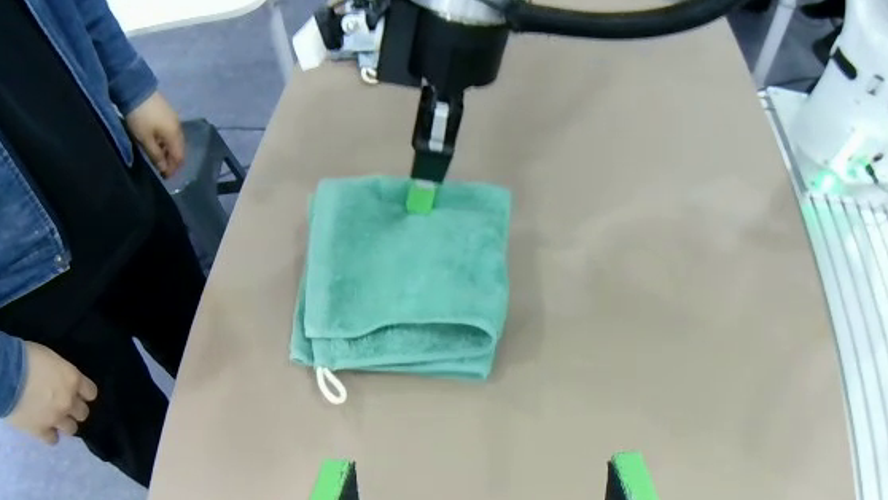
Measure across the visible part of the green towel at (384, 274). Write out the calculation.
Real span: about 17.0 cm
Endpoints: (305, 269), (507, 283)
Apparent span = sqrt((507 - 305)^2 + (283 - 269)^2) = 202 px
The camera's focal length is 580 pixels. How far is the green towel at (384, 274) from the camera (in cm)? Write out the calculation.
Depth = focal length * real span / apparent span = 580 * 17.0 / 202 = 48.8 cm
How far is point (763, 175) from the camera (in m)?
0.577
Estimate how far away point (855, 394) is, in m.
0.603
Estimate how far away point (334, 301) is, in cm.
46.0
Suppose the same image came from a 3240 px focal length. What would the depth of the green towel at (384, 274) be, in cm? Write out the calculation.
Depth = focal length * real span / apparent span = 3240 * 17.0 / 202 = 272.7 cm
